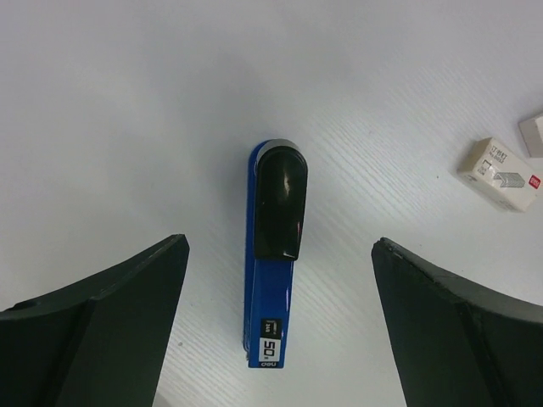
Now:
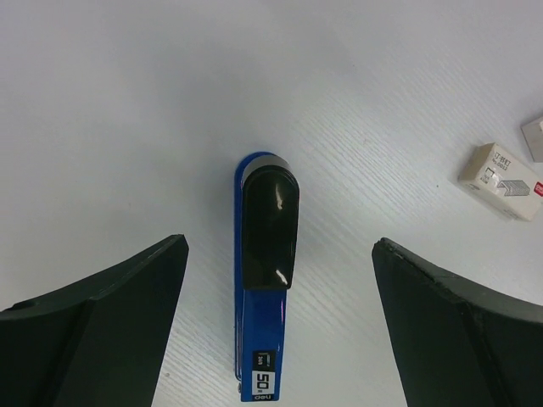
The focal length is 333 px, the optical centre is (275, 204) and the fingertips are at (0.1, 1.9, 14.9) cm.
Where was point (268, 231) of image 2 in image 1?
[279, 204]
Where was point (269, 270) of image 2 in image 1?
[278, 242]
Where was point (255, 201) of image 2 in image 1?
[267, 178]
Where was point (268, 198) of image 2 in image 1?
[279, 175]
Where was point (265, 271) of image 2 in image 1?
[274, 243]
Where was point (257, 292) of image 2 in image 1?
[267, 262]
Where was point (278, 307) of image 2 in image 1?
[286, 278]
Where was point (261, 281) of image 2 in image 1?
[271, 252]
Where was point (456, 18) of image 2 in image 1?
[457, 21]
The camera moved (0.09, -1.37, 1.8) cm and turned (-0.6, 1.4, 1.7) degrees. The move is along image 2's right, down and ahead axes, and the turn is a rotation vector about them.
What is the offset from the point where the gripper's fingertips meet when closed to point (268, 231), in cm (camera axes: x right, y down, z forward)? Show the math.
In image 1: (279, 204)
Lens distortion: small
Without the rotation = (279, 204) rotated by (0.6, -1.4, -1.7) degrees = (271, 201)
Parallax in y = 201 - 231 = -30 px
Pixels from centre = 201 - 204 = -3 px
Depth = (focal length * move down - pixels from centre * move ahead) / parallax = (333 * (-1.37) - (-3) * 1.8) / (-30) = (-456.21 - (-5.4)) / (-30) = -450.81 / (-30) = 15.0 cm
Right of the camera = (x - centre x) * depth / focal length = (268 - 275) * 15.0 / 333 = -0.3 cm
Down from the camera = (y - centre y) * depth / focal length = (231 - 204) * 15.0 / 333 = 1.2 cm
Offset = (right, down, depth) - fingertips = (-0.3, 1.2, 15.0) - (0.1, 1.9, 14.9) = (-0.4, -0.7, 0.1) cm
Would closing now pinch that exact spot? maybe
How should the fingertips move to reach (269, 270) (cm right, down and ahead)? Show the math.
In image 1: (278, 242)
Lens distortion: small
Without the rotation = (278, 242) rotated by (0.6, -1.4, -1.7) degrees = (271, 238)
Parallax in y = 238 - 270 = -32 px
Pixels from centre = 238 - 204 = 34 px
Depth = (focal length * move down - pixels from centre * move ahead) / parallax = (333 * (-1.37) - 34 * 1.8) / (-32) = (-456.21 - 61.2) / (-32) = -517.41 / (-32) = 16.2 cm
Right of the camera = (x - centre x) * depth / focal length = (269 - 275) * 16.2 / 333 = -0.3 cm
Down from the camera = (y - centre y) * depth / focal length = (270 - 204) * 16.2 / 333 = 3.2 cm
Offset = (right, down, depth) - fingertips = (-0.3, 3.2, 16.2) - (0.1, 1.9, 14.9) = (-0.4, 1.3, 1.3) cm
Would closing now pinch that exact spot? no
